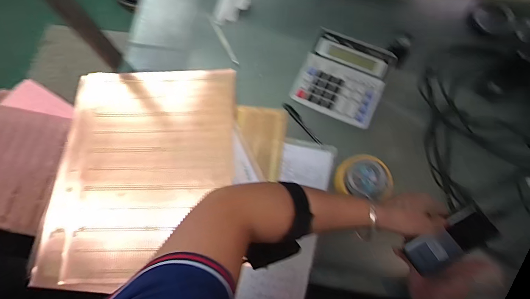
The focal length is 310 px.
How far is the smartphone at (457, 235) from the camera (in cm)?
46.4
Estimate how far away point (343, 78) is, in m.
0.604
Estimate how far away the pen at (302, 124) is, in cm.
61.7
